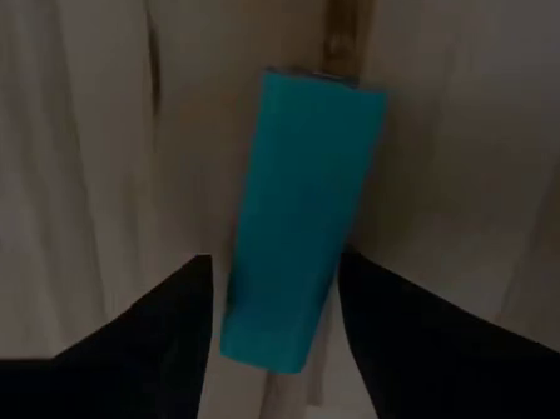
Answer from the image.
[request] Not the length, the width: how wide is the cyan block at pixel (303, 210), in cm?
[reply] 2.3 cm.
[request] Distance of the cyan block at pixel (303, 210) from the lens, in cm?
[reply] 8.2 cm.
